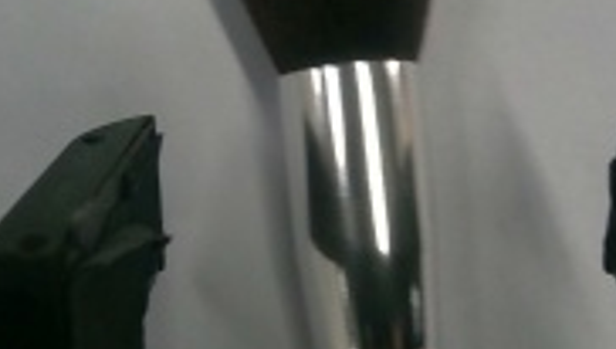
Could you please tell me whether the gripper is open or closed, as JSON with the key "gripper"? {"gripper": "open"}
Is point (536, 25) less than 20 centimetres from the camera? Yes.
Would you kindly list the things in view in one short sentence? There is a shiny silver cylindrical object with a dark top, like a makeup brush, on a pale surface, with dark gripper parts at the left and right edges.
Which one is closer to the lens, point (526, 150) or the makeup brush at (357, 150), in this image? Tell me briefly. It's the makeup brush at (357, 150).
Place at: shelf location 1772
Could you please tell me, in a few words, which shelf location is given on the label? Shelf location 1772
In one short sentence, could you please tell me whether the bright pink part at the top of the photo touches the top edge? Yes, it reaches the top edge, but that part is dark brown or black rather than bright pink.
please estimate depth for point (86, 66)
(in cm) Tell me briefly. It's 11.9 centimetres away.
